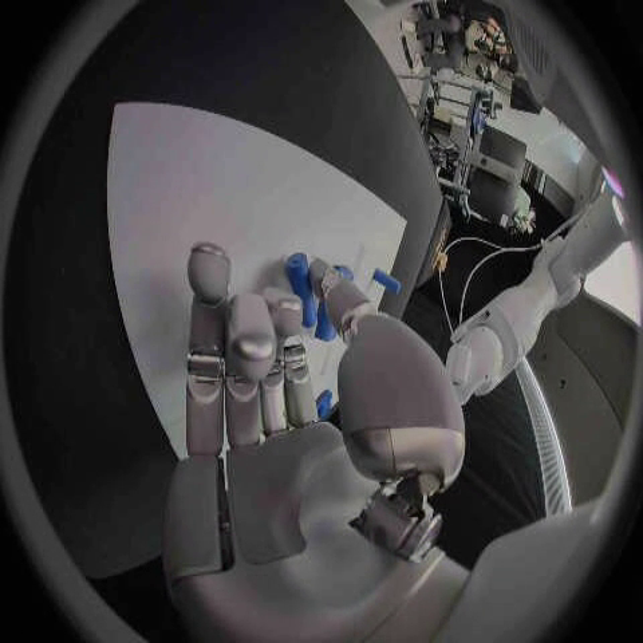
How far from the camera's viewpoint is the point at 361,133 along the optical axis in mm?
127

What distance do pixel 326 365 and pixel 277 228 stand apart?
0.184 metres

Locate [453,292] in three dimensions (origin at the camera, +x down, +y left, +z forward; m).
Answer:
(-0.369, -2.239, 2.432)

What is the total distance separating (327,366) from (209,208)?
8.98 inches

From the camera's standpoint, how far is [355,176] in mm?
149

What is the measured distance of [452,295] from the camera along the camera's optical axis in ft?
7.994

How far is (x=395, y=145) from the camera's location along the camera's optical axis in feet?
0.554

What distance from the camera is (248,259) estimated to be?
107 mm

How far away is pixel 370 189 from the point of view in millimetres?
174

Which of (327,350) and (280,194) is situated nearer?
(280,194)

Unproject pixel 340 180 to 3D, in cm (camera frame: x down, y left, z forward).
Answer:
(-9.4, -2.0, 13.2)

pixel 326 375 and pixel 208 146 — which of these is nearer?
pixel 208 146

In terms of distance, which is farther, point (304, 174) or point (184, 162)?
point (304, 174)

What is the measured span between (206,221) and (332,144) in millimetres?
105

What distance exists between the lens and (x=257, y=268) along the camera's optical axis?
0.377ft

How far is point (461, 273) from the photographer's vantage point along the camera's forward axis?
2326 mm

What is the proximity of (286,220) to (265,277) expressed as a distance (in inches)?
1.38

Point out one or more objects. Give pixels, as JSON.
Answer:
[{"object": "lit workbench", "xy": [470, 55]}]
